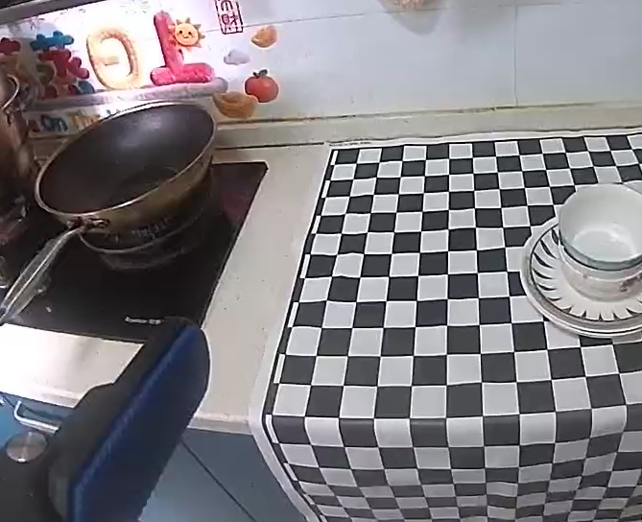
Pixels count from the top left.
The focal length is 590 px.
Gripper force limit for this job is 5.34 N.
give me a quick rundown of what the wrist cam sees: It's a kitchen counter with a pan on a black cooktop at the left and colourful stickers on the wall behind it. A black-and-white checked cloth covers the right side of the counter, with stacked bowls and plates on it. A dark gripper part with a blue face shows at the lower left.
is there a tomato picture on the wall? Yes, there's a red tomato sticker on the wall.
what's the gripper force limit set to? The gripper force limit is 5.34 N.
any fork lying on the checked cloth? No, none visible.
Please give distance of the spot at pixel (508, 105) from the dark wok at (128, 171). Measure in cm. Approximately 67.3 cm.
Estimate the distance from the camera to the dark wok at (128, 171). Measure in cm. Approximately 97.4 cm.
